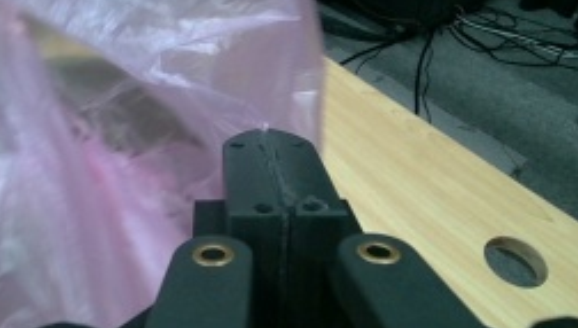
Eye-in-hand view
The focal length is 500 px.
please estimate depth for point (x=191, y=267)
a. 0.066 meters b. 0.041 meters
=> a
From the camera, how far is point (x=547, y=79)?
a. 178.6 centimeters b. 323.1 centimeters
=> a
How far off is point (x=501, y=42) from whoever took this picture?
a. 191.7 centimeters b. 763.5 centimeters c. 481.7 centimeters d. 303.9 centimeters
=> a
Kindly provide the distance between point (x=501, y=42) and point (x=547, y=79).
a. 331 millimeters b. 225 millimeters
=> b
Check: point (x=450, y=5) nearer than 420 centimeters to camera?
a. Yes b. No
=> a
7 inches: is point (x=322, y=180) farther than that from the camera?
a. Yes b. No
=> b
